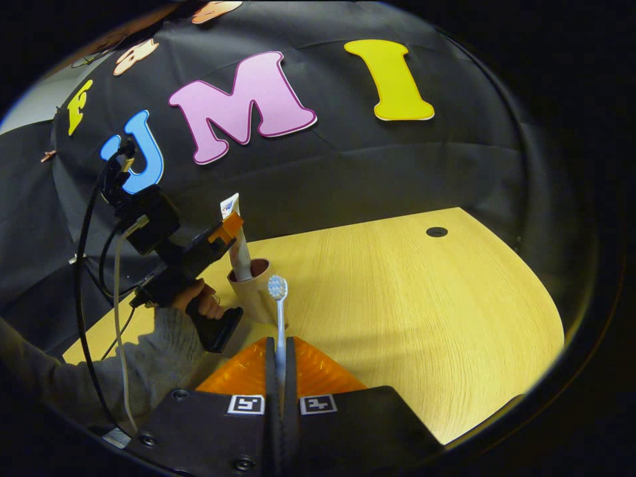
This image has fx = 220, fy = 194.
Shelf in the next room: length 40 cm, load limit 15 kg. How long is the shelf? 40 cm
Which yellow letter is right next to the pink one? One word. I
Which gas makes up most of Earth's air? Nitrogen
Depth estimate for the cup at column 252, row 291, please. 29.1 cm
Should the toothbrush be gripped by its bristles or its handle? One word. Handle
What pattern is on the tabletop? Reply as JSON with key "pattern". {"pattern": "wood grain"}
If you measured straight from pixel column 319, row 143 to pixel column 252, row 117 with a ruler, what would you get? 18.5 cm
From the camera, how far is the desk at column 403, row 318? 26.3 cm
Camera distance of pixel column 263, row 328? 30.5 cm
